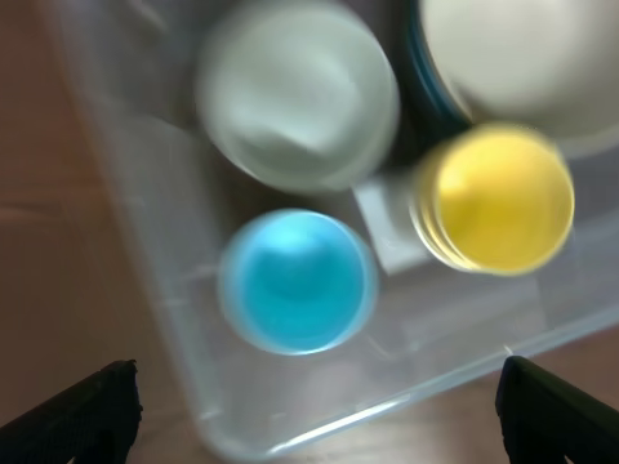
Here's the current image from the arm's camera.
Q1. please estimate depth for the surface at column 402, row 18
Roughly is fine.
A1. About 313 millimetres

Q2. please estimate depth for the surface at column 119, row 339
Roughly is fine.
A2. About 327 millimetres

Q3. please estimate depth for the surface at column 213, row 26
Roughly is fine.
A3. About 334 millimetres

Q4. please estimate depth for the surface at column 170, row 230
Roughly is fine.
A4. About 331 millimetres

